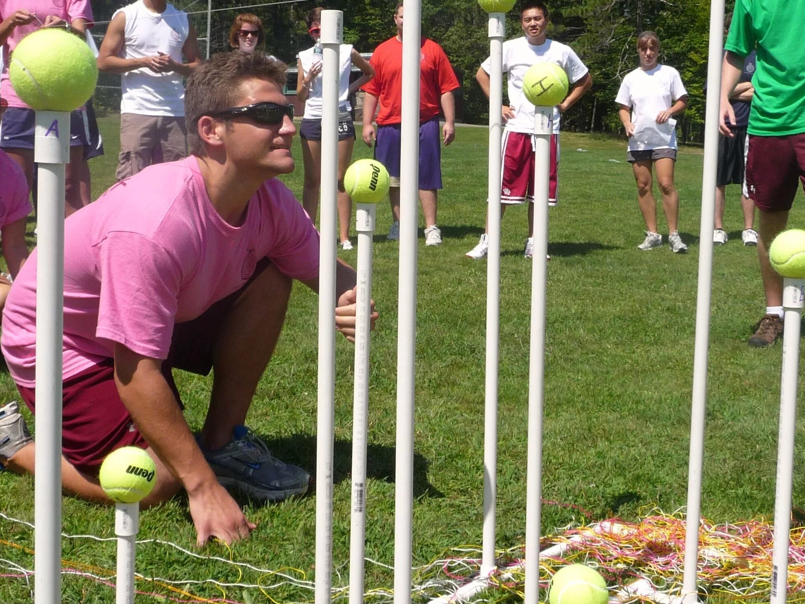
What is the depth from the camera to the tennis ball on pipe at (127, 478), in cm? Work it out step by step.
Edges: (128, 446), (128, 503)
Physical size across the view ≈ 10.1 cm
Size in pixels = 503 - 446 = 57 px
Focal length ≈ 1060 px
Depth = focal length * physical size / size in pixels = 1060 * 10.1 / 57 = 187.8 cm
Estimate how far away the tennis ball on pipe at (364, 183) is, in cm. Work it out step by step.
Edges: (343, 181), (389, 181)
Physical size across the view ≈ 9.6 cm
Size in pixels = 389 - 343 = 46 px
Depth = focal length * physical size / size in pixels = 1060 * 9.6 / 46 = 221.2 cm
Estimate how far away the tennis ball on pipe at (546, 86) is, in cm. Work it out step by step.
Edges: (522, 84), (570, 83)
Physical size across the view ≈ 11.1 cm
Size in pixels = sqrt((570 - 522)^2 + (84 - 83)^2) = 48 px
Depth = focal length * physical size / size in pixels = 1060 * 11.1 / 48 = 245.1 cm
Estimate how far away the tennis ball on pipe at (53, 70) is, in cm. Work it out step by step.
Edges: (8, 70), (98, 71)
Physical size across the view ≈ 12.8 cm
Size in pixels = sqrt((98 - 8)^2 + (71 - 70)^2) = 90 px
Depth = focal length * physical size / size in pixels = 1060 * 12.8 / 90 = 150.8 cm
